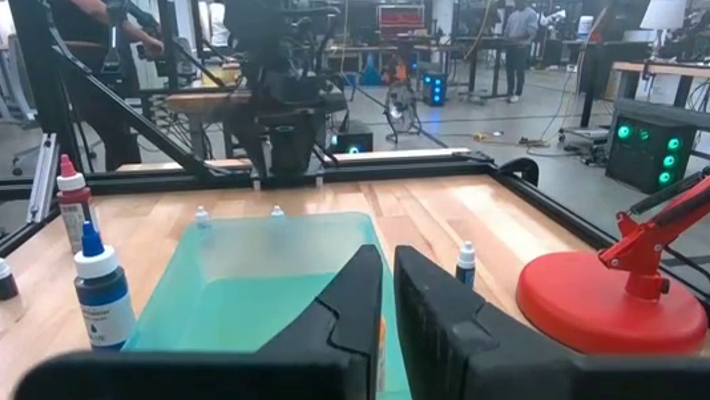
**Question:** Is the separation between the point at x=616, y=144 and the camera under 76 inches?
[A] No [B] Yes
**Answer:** [A]

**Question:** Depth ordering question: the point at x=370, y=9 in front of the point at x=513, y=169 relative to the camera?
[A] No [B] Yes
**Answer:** [A]

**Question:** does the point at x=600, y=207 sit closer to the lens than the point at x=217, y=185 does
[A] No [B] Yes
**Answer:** [A]

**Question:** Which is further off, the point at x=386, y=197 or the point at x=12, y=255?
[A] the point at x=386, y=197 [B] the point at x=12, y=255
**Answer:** [A]

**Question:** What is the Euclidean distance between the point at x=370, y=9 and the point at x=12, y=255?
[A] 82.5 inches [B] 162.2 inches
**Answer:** [B]

